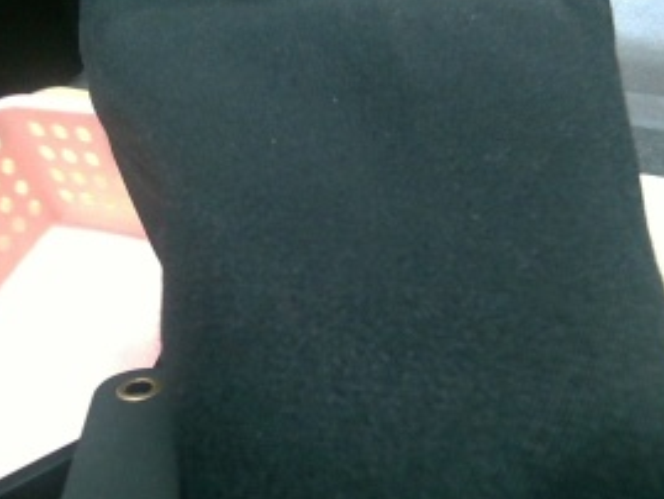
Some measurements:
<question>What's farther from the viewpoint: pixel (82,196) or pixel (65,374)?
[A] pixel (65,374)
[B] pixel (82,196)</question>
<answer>[B]</answer>
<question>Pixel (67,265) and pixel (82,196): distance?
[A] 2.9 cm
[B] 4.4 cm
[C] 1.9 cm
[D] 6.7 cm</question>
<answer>[B]</answer>
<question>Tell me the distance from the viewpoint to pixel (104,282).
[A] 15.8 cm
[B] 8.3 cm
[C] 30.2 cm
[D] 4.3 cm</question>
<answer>[C]</answer>
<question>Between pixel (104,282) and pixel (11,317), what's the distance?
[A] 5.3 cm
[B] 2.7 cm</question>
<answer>[A]</answer>
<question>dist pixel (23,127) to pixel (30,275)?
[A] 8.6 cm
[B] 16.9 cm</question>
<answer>[A]</answer>
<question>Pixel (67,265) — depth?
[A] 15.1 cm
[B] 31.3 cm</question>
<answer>[B]</answer>
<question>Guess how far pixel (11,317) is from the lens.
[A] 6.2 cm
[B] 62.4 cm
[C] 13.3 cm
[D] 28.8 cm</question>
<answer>[D]</answer>
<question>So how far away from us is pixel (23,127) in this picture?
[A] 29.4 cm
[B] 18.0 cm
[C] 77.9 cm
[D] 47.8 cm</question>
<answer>[A]</answer>
